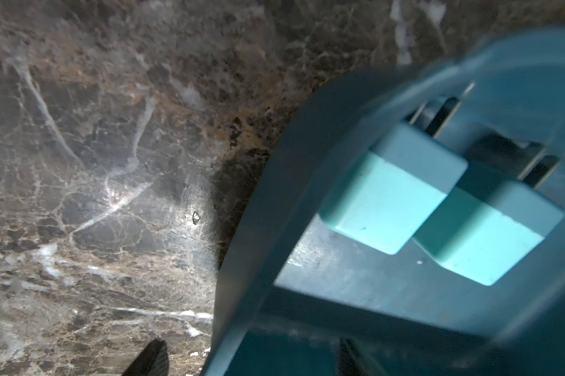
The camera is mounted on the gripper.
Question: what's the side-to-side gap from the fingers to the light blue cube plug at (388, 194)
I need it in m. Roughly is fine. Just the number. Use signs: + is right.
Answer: 0.05

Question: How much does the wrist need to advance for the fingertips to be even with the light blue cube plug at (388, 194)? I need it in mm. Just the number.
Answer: 29

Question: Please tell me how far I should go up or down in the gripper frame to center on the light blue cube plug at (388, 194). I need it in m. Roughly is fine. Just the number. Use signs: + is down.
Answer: -0.04

